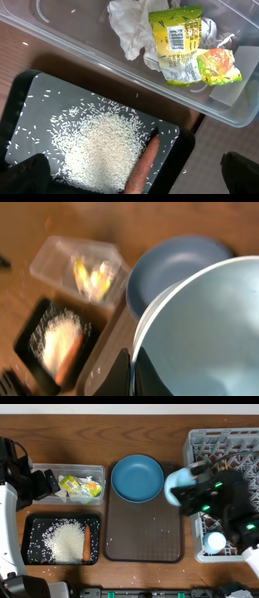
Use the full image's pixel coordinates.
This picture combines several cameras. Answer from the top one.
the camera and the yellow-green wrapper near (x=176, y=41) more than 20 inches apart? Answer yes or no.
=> no
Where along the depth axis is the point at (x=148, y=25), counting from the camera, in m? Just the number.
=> 0.226
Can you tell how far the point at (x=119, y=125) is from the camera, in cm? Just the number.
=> 30.4
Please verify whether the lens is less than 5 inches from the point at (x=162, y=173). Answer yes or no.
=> no
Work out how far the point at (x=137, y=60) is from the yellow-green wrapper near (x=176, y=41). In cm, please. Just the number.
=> 8.0
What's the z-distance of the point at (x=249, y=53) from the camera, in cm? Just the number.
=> 26.3
